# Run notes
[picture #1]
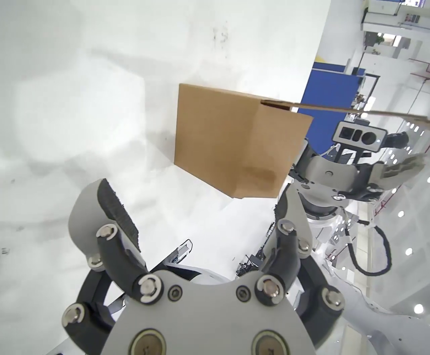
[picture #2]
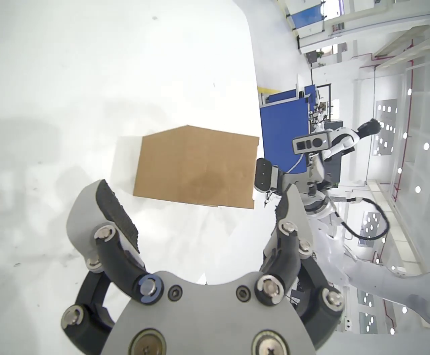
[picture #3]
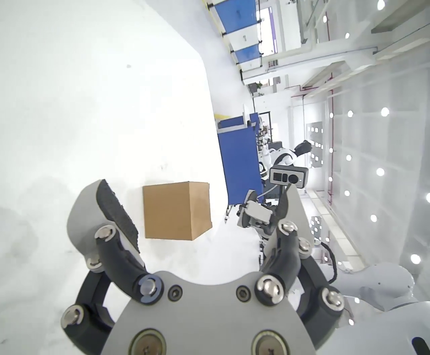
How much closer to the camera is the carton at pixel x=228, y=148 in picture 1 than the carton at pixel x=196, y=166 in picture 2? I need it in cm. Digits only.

3.8

